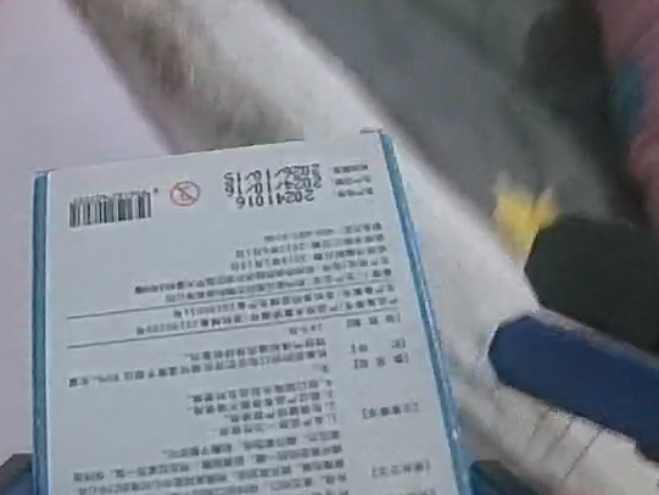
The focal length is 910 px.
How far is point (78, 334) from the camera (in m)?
0.139
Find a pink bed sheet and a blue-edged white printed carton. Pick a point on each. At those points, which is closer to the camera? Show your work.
Pink bed sheet: at (28, 67), depth ≈ 38.9 cm
Blue-edged white printed carton: at (247, 409), depth ≈ 13.1 cm
Depths: 13.1 < 38.9
Closer: blue-edged white printed carton
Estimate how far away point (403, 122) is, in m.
0.405
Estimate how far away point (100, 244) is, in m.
0.145
